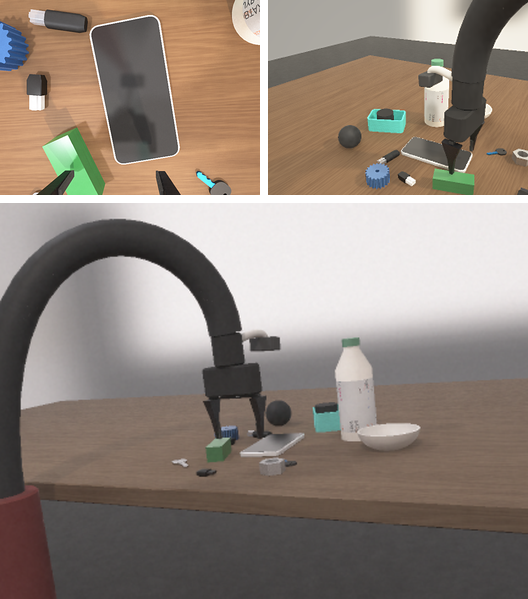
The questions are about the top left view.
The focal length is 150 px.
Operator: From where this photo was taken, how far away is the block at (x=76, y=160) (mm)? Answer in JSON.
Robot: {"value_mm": 145}
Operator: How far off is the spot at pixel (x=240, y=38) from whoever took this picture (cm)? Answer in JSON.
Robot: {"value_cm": 15.5}
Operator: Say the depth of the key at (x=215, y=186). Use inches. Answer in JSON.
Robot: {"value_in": 6.6}
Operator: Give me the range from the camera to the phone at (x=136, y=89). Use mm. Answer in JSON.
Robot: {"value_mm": 154}
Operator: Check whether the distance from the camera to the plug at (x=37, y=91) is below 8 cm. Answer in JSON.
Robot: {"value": false}
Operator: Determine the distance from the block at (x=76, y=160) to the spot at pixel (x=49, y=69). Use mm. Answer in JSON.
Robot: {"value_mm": 96}
